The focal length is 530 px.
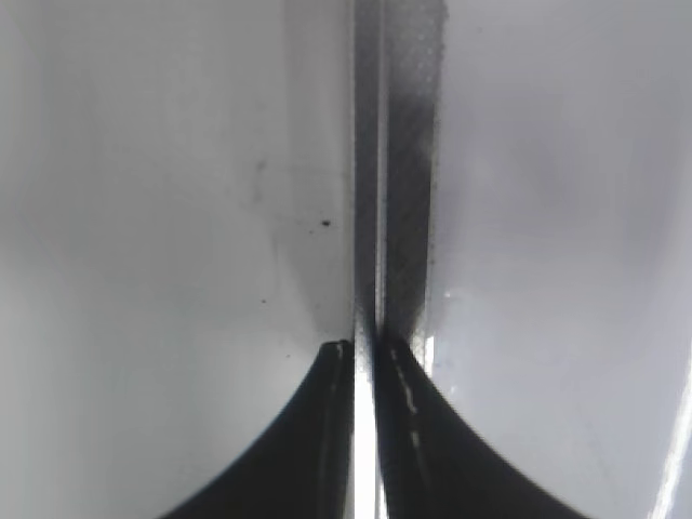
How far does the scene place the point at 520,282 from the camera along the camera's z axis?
0.114 meters

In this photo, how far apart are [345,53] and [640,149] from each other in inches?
2.36

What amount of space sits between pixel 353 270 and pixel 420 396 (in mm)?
32

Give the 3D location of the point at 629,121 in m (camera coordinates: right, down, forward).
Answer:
(0.054, -0.023, 0.102)

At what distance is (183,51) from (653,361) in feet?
0.390

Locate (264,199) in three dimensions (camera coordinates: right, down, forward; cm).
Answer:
(-1.7, -0.9, 10.9)

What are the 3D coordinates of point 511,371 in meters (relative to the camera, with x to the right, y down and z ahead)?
(0.038, 0.029, 0.122)

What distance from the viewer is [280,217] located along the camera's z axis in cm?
11.1

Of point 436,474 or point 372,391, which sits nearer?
point 436,474

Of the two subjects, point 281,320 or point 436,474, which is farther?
point 281,320

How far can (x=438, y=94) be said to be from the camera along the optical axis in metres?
0.101

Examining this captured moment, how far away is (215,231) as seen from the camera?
0.112 m

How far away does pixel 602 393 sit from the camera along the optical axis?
123 millimetres

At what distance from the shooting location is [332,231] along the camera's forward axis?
0.111 metres

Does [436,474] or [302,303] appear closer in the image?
[436,474]

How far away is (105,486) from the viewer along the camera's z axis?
14.0 centimetres

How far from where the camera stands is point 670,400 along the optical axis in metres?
0.124

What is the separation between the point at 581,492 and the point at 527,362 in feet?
0.140

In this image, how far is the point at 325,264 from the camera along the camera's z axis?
11.4 cm

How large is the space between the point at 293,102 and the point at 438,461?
0.068 meters

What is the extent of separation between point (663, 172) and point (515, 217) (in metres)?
0.029
